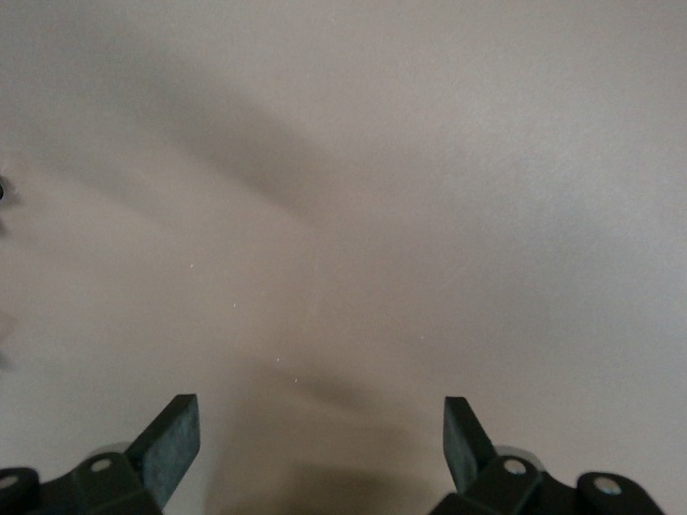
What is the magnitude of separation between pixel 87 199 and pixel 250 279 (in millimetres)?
119

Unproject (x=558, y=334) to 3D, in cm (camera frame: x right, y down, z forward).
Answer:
(16.8, 5.7, 32.8)

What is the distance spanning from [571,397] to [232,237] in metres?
0.315

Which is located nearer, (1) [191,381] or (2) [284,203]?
(2) [284,203]

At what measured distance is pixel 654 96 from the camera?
24.9cm

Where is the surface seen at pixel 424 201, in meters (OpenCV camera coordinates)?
(0.052, -0.041, 0.277)

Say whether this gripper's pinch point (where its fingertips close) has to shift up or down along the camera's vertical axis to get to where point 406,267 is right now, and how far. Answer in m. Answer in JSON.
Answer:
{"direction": "up", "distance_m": 0.058}

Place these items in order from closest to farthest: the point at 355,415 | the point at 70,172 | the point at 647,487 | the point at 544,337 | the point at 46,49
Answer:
the point at 46,49 < the point at 70,172 < the point at 544,337 < the point at 355,415 < the point at 647,487

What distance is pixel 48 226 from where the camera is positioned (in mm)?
280

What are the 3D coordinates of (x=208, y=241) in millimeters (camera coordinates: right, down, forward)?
(-95, -14, 287)

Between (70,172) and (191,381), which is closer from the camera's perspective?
(70,172)

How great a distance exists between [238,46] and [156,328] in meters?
0.212

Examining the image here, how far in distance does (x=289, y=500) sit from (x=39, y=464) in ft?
0.779

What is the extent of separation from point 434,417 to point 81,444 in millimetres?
321

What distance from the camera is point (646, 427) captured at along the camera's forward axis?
378 millimetres

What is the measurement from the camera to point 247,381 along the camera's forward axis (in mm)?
344

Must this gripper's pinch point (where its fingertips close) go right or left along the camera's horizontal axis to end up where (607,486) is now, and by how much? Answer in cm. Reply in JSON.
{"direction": "right", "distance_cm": 7.0}

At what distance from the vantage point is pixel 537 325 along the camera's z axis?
32.4 cm

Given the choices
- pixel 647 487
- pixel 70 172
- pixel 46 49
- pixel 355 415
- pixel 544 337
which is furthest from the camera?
pixel 647 487

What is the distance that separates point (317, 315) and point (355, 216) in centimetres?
8.5

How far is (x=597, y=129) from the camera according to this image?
0.257 metres

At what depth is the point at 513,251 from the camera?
0.966 ft

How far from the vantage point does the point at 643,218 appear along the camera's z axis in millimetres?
284

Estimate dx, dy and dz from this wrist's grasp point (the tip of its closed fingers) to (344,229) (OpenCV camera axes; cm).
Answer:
(0.8, -8.5, 12.0)

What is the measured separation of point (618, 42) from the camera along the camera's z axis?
0.236m

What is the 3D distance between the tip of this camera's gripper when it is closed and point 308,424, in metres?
0.221

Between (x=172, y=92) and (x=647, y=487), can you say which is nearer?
(x=172, y=92)
